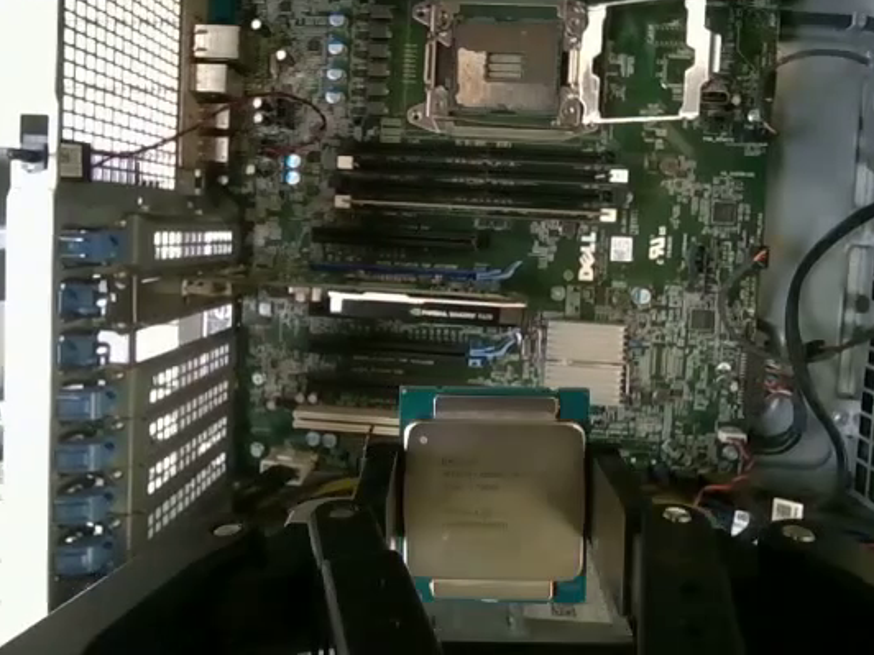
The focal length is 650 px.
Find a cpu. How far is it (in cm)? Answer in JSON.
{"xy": [496, 490], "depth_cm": 15.5}
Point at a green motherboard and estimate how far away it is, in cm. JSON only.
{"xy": [672, 247], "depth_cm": 35.3}
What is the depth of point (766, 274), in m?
0.364
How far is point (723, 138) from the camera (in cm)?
34.8
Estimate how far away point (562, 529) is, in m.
0.155
